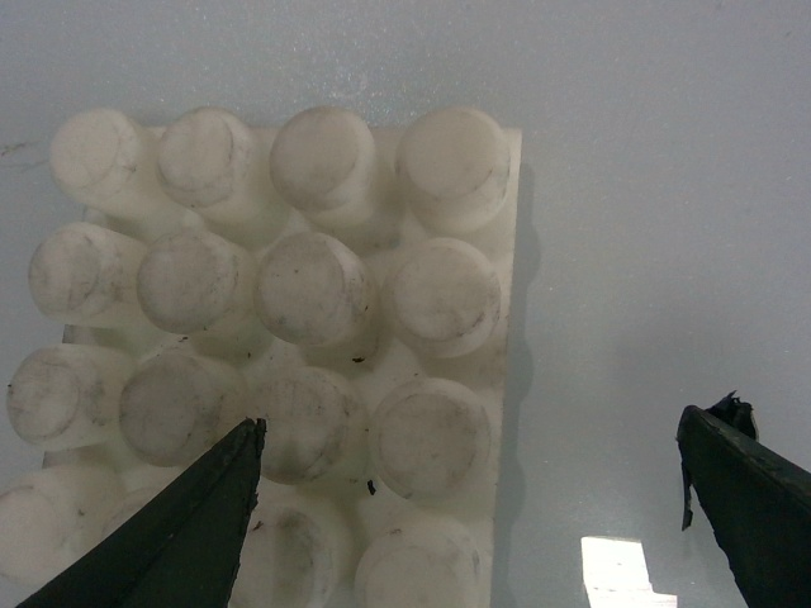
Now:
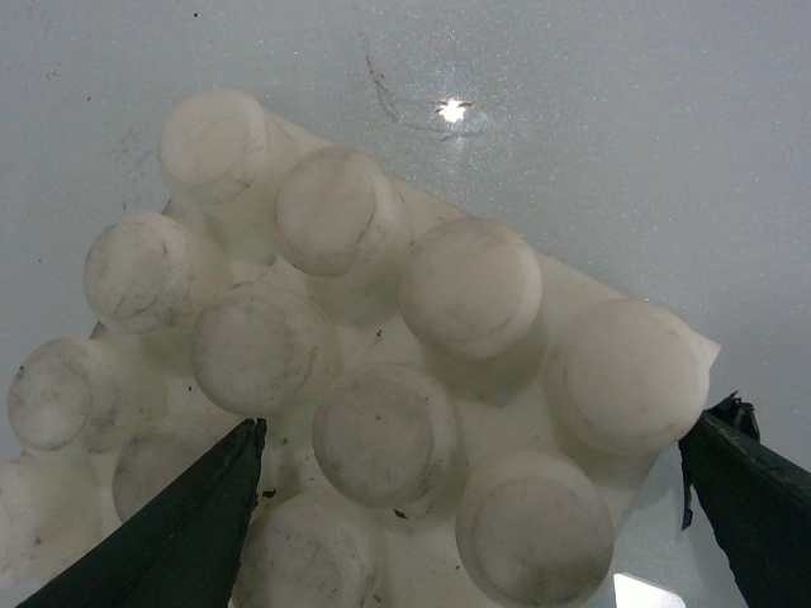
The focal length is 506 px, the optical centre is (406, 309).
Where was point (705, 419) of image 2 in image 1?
on the gripper
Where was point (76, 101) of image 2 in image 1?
out of view
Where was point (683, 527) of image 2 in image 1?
moved
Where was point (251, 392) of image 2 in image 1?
moved
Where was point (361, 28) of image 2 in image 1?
out of view
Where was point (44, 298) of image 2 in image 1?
out of view
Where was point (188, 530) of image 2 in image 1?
on the gripper
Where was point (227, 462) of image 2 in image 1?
on the gripper
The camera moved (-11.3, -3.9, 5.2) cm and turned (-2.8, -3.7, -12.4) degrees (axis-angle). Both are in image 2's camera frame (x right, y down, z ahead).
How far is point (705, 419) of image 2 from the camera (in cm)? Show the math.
Same point in image 1: it moves with the camera, so can't triangulate
Depth by eye ≈ 8.9 cm
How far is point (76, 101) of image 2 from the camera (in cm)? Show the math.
Same point in image 1: out of view, so can't triangulate
Depth by eye ≈ 15.8 cm
